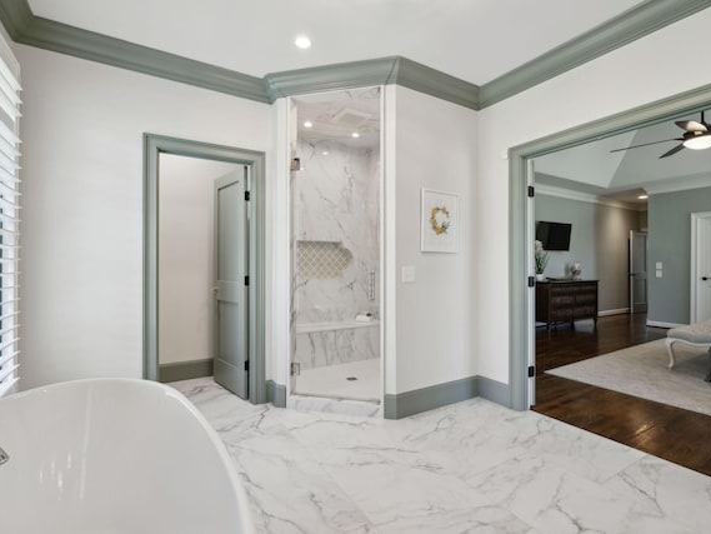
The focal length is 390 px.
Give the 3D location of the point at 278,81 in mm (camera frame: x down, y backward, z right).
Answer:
(-1474, -3081, -617)

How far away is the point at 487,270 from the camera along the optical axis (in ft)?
10.9

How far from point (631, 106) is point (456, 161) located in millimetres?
1230

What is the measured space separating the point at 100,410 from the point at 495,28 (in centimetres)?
313

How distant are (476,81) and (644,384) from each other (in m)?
3.23

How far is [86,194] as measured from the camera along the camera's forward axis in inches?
101

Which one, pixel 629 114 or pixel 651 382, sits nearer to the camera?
pixel 629 114

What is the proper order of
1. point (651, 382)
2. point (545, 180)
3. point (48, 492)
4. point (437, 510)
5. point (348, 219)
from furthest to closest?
point (545, 180)
point (348, 219)
point (651, 382)
point (437, 510)
point (48, 492)

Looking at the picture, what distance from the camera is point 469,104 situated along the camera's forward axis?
11.0 feet

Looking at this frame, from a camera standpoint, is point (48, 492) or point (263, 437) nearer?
point (48, 492)

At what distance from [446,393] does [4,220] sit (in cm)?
314

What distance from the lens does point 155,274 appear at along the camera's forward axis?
2.79 meters

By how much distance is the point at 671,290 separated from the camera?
274 inches

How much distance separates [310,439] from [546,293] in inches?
201

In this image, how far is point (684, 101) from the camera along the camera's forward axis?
7.17 ft

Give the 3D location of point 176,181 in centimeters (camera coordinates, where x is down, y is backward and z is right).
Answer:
(-85, -389, -180)

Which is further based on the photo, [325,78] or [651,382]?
[651,382]

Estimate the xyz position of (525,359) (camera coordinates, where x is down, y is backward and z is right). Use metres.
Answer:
(0.74, -3.10, 1.36)

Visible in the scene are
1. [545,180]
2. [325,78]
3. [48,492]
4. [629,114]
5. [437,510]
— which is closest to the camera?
[48,492]

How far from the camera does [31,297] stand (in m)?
2.42

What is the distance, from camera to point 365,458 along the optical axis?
7.74 ft

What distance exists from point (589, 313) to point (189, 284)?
6.63 meters

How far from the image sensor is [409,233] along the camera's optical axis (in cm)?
301
